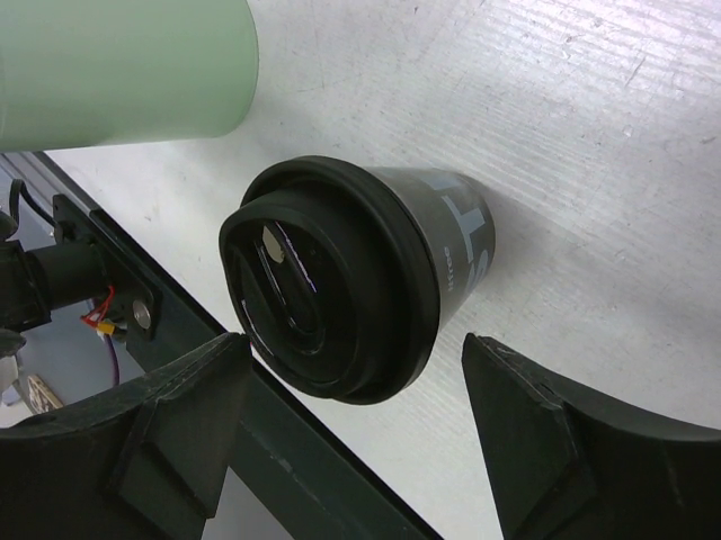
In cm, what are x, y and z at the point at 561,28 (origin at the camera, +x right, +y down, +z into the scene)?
(8.1, -9.6, 17.4)

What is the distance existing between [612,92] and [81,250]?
0.464 meters

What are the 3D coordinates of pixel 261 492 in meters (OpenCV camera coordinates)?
(-0.090, 0.210, 0.413)

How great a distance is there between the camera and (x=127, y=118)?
236 mm

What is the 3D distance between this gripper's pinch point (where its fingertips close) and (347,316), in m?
0.018

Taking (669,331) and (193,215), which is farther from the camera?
(193,215)

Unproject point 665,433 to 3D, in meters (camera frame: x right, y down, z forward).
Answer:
(0.045, 0.024, 0.065)

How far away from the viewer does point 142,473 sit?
8.0 centimetres

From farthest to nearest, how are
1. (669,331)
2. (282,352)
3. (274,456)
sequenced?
1. (274,456)
2. (669,331)
3. (282,352)

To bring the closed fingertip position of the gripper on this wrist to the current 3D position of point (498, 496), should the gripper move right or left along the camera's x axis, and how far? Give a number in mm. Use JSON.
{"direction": "right", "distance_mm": 40}

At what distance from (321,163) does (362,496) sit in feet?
0.915

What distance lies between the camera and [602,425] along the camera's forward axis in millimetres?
70

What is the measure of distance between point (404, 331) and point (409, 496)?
0.212 meters

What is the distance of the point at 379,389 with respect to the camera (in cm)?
14.6

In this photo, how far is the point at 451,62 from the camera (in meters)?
0.204

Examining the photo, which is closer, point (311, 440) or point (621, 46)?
point (621, 46)

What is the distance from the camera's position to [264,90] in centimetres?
27.6

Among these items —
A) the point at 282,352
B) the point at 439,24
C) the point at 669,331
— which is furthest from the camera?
the point at 439,24

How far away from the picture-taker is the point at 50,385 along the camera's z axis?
2.423ft

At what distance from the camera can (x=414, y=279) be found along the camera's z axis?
0.127 metres

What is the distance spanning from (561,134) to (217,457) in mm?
176

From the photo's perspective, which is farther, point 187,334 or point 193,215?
point 187,334

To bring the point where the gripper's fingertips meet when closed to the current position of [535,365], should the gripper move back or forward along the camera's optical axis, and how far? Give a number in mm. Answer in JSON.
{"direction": "back", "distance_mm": 40}

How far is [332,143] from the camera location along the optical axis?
25.6cm

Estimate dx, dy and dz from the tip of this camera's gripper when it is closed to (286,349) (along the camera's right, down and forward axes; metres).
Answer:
(-0.021, 0.009, 0.002)

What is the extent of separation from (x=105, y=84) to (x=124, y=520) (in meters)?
0.208

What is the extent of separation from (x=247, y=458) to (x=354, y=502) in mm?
126
